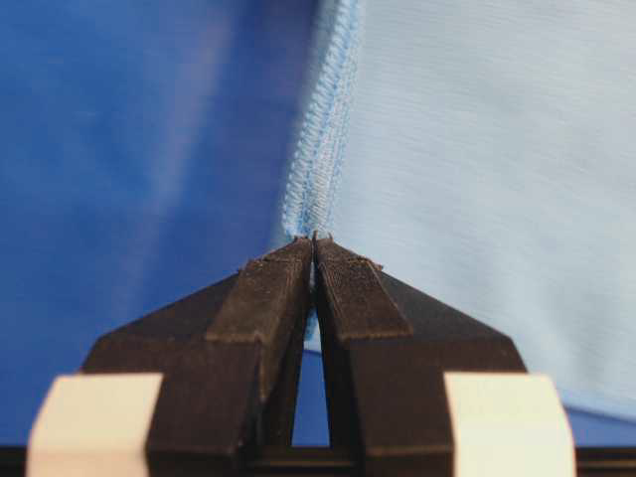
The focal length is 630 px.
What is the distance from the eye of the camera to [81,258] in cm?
20.8

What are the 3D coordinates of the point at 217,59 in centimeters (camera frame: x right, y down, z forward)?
(-3.1, -6.0, 21.6)

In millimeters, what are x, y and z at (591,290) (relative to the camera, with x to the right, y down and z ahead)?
(85, 17, 188)

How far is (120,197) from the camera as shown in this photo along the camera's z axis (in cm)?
21.2

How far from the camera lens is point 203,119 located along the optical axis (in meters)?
0.214

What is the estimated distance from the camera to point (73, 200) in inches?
8.41

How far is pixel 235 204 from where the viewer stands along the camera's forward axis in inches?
8.13

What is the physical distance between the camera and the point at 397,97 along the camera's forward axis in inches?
8.16

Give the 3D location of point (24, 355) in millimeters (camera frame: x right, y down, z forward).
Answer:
(-91, 39, 202)

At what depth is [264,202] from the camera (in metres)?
0.206

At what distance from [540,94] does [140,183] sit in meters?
0.132

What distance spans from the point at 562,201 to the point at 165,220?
0.125m

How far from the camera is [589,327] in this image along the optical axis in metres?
0.185

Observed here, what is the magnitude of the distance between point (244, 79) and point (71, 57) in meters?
0.065

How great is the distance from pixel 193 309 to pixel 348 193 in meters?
0.113

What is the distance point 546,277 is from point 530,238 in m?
0.013

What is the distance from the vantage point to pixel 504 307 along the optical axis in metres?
0.188

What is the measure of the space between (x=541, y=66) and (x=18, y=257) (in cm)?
18.2
